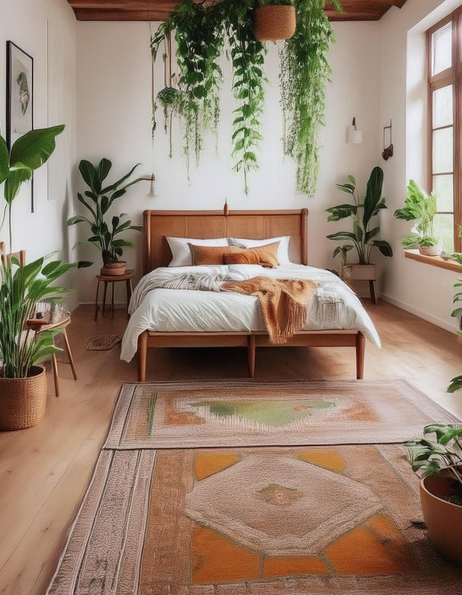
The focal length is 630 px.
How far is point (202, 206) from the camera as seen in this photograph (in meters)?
7.10

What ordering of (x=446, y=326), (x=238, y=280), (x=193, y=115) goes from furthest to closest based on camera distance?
(x=446, y=326) → (x=238, y=280) → (x=193, y=115)

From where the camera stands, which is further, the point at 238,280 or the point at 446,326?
the point at 446,326

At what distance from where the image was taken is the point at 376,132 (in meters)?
7.18

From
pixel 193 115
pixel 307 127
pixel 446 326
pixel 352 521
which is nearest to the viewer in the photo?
pixel 352 521

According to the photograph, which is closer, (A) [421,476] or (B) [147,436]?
(A) [421,476]

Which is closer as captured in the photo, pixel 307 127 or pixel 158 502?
pixel 158 502

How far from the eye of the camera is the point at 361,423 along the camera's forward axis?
3.32 m

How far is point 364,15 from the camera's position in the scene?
6.90m

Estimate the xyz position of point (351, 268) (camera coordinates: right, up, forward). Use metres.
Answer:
(1.33, 0.32, 6.95)

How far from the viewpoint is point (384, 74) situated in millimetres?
6998

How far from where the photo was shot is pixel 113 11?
264 inches

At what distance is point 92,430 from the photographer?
3.26 m

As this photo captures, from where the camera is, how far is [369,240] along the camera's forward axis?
7.30m

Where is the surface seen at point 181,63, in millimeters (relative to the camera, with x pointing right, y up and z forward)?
(-243, 1149, 3085)

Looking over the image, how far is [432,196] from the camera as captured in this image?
605cm

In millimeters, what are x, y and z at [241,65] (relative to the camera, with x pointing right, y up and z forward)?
(51, 1096, 2975)

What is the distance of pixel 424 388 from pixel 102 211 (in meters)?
4.14

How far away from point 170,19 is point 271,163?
164 inches

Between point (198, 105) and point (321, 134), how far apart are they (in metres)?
4.01

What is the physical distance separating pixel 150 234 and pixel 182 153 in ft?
3.21

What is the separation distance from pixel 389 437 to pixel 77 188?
4.96 m

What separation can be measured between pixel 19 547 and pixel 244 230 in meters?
5.13
